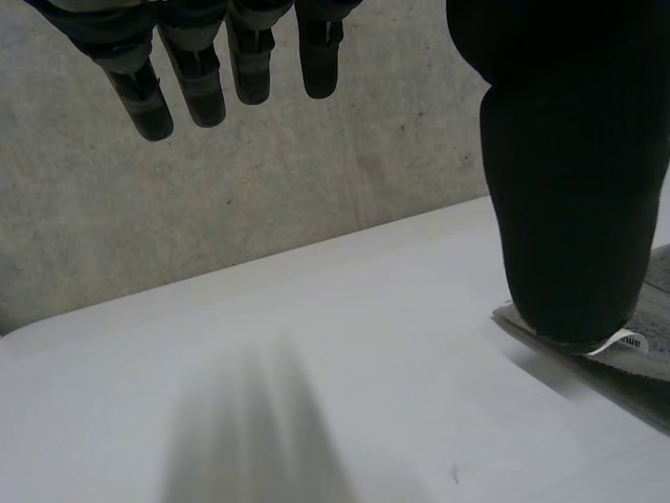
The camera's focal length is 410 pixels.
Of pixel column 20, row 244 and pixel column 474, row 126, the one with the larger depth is pixel column 474, row 126.
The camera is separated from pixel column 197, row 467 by 235 mm.
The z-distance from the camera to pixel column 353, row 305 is 407 mm.
